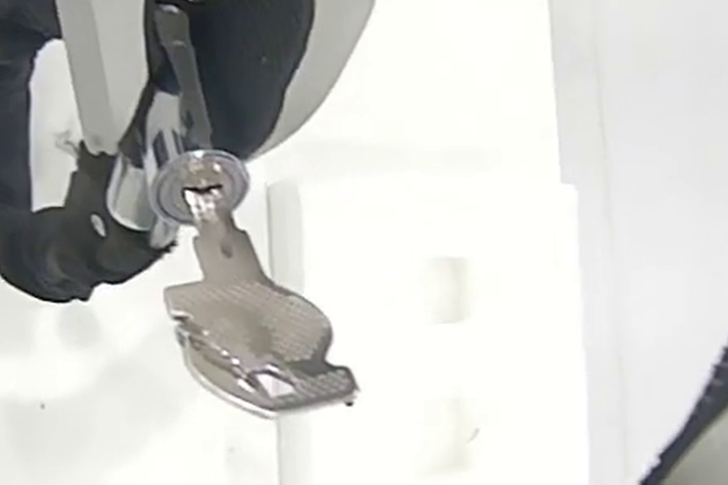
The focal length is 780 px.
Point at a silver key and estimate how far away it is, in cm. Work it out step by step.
Position in the image: (258, 345)
Edge pixels: (187, 362), (281, 287)
Size in the image = √((281 - 187)² + (362 - 287)²) = 120 px
Real size ≈ 2.0 cm
Distance = focal length · real size / size in the image = 780 · 2.0 / 120 = 13.0 cm
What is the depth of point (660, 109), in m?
1.406
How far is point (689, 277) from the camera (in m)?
1.436
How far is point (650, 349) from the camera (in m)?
1.396
